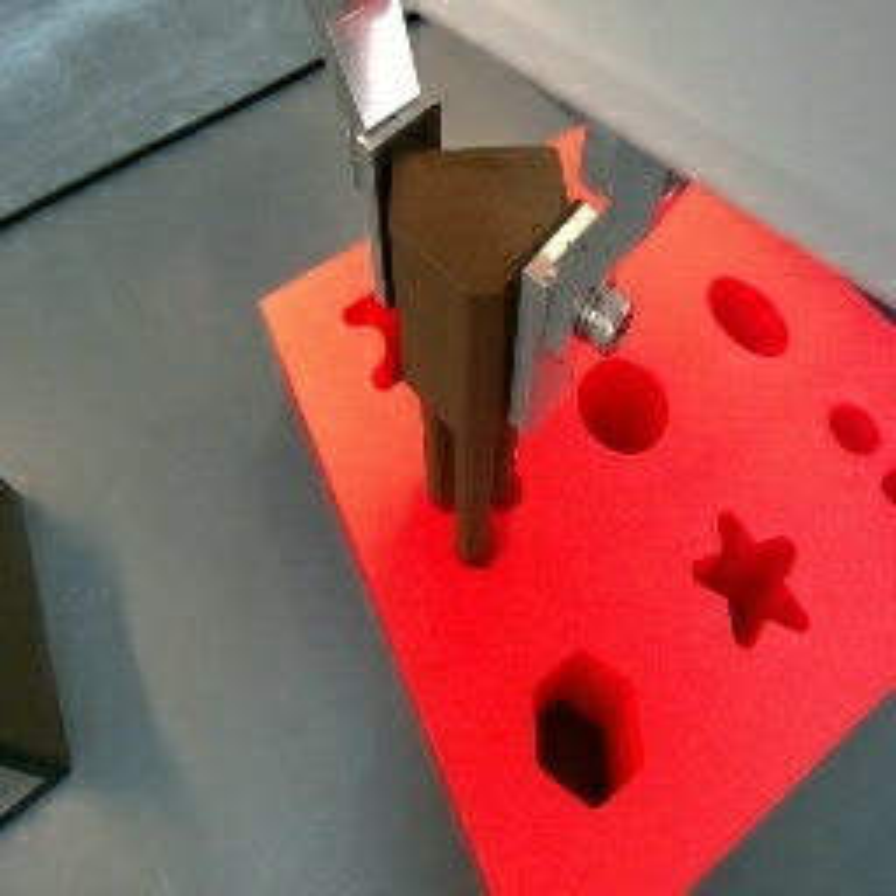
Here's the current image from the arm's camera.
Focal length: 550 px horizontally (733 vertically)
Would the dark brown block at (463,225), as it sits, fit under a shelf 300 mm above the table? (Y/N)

Y.

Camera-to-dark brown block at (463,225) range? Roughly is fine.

About 118 mm.

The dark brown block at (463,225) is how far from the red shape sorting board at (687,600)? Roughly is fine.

About 126 mm.

